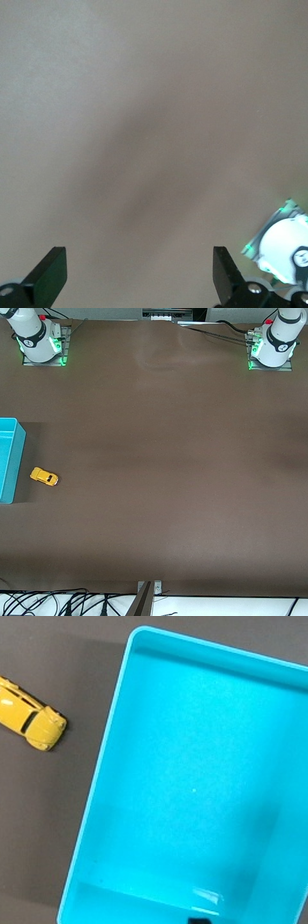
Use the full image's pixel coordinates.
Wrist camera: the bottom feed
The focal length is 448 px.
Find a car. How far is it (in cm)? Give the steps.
Position in the image: (19, 713)
Endpoints: (7, 728), (30, 695)
Apparent size = √((30 - 7)² + (728 - 695)²) = 40 px
True size ≈ 4.6 cm
Distance = focal length · true size / apparent size = 448 · 4.6 / 40 = 51.5 cm
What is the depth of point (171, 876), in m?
0.561
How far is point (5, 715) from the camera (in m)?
0.503
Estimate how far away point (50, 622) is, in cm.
51.2
